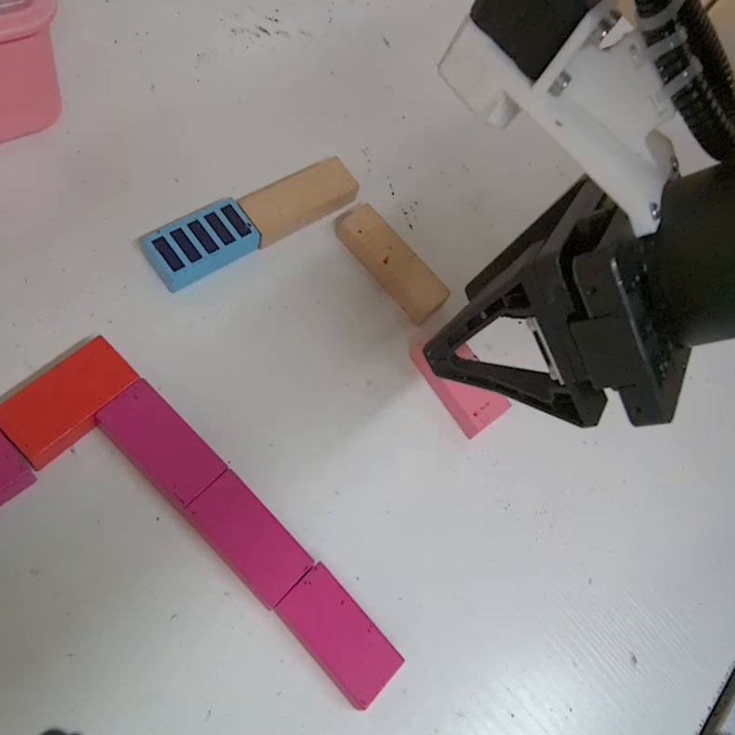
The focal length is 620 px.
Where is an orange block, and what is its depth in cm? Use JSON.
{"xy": [45, 418], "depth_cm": 28.0}
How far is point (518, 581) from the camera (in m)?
0.331
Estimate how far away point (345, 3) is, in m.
0.459
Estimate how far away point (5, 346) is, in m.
0.300
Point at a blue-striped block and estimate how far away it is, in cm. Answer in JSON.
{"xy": [212, 237], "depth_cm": 34.1}
